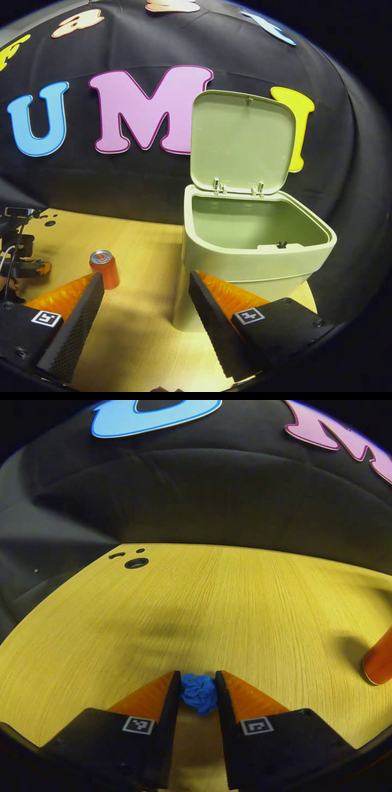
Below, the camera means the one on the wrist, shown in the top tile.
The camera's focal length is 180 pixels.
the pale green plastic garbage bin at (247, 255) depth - 146 millimetres.
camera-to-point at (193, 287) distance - 125 millimetres.
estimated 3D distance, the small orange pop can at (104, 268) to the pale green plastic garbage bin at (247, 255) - 310 millimetres.
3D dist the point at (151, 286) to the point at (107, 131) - 515 millimetres.
